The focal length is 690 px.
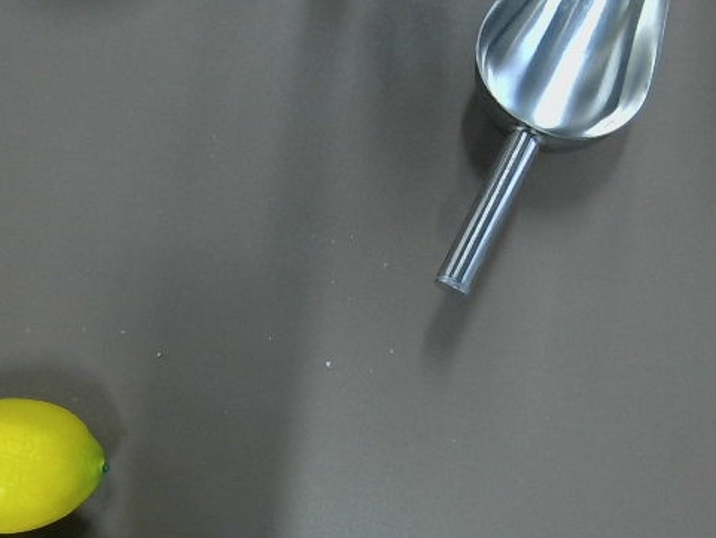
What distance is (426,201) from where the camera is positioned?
406 millimetres

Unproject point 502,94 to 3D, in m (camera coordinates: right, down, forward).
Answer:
(0.078, -0.094, 0.372)

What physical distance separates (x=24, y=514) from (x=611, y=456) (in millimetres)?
312

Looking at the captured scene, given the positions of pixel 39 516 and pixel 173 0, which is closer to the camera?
pixel 39 516

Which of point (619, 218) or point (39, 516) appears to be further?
point (619, 218)

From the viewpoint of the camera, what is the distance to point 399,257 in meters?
0.403

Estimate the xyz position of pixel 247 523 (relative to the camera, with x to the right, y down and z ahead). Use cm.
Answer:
(-6.2, 14.4, 39.0)

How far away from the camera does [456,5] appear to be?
418 millimetres

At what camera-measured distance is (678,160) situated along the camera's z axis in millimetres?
407

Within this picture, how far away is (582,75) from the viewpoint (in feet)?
1.277

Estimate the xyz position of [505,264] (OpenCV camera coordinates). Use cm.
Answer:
(8.6, -0.3, 40.2)

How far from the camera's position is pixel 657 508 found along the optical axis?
389mm

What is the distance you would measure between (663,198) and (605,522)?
0.622ft

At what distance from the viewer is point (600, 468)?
391mm

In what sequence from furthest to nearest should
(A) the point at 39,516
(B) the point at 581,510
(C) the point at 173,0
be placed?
1. (C) the point at 173,0
2. (B) the point at 581,510
3. (A) the point at 39,516

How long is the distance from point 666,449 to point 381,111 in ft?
0.840

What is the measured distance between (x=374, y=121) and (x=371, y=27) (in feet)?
0.191

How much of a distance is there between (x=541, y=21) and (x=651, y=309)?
178mm

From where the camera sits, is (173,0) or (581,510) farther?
(173,0)

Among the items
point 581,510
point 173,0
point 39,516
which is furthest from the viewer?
point 173,0

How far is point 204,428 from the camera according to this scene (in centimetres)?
39.5

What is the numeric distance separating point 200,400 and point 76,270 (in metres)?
0.105

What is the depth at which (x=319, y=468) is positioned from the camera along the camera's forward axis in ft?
1.287
